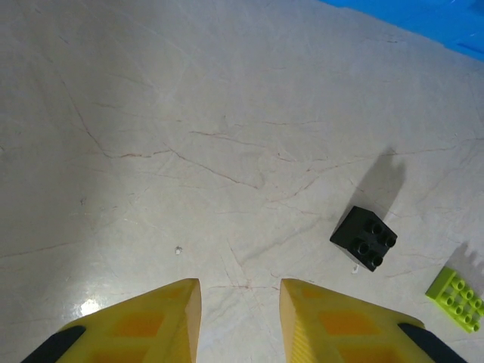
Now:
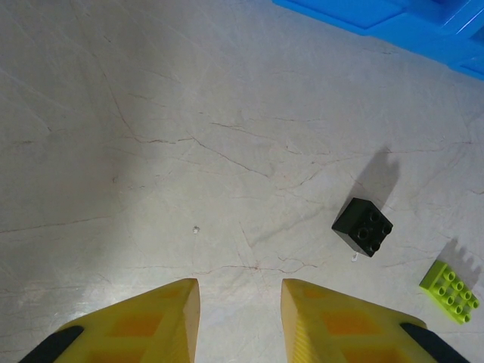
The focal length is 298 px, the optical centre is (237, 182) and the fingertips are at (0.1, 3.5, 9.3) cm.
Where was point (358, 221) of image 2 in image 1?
[359, 233]
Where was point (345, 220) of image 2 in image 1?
[345, 231]
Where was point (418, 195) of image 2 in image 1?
[426, 199]
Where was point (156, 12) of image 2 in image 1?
[120, 5]
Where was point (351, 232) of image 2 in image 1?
[350, 245]
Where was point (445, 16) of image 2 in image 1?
out of view
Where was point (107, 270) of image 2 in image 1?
[80, 299]
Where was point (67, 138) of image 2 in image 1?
[24, 157]
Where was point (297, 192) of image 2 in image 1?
[291, 203]
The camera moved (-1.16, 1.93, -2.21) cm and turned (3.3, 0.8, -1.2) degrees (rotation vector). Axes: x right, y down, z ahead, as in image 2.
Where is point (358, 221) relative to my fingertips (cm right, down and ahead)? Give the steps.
In image 1: (359, 233)
Lens distortion: small
With the camera's turn undone = (359, 233) rotated by (-3.3, -0.8, 1.2) degrees = (354, 253)
Disparity in y = 253 - 221 = 32 px
Pixels from centre = 253 - 182 = 71 px
Depth = (focal length * move down - pixels from centre * move ahead) / disparity = (298 * 1.93 - 71 * (-2.21)) / 32 = (575.14 - (-156.91)) / 32 = 732.05 / 32 = 22.9 cm
Right of the camera = (x - centre x) * depth / focal length = (358 - 237) * 22.9 / 298 = 9.3 cm
Down from the camera = (y - centre y) * depth / focal length = (221 - 182) * 22.9 / 298 = 3.0 cm
From the fingertips = (right, down, depth) - fingertips = (9.3, 3.0, 22.9) - (0.1, 3.5, 9.3) = (9.2, -0.5, 13.6) cm
Between the fingers? no
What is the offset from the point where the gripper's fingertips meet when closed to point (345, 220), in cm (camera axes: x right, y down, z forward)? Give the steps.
In image 1: (345, 231)
Lens distortion: small
With the camera's turn undone = (345, 231) rotated by (-3.3, -0.8, 1.2) degrees = (340, 251)
Disparity in y = 251 - 220 = 31 px
Pixels from centre = 251 - 182 = 69 px
Depth = (focal length * move down - pixels from centre * move ahead) / disparity = (298 * 1.93 - 69 * (-2.21)) / 31 = (575.14 - (-152.49)) / 31 = 727.63 / 31 = 23.5 cm
Right of the camera = (x - centre x) * depth / focal length = (345 - 237) * 23.5 / 298 = 8.5 cm
Down from the camera = (y - centre y) * depth / focal length = (220 - 182) * 23.5 / 298 = 3.0 cm
From the fingertips = (right, down, depth) - fingertips = (8.5, 3.0, 23.5) - (0.1, 3.5, 9.3) = (8.4, -0.5, 14.2) cm
Between the fingers? no
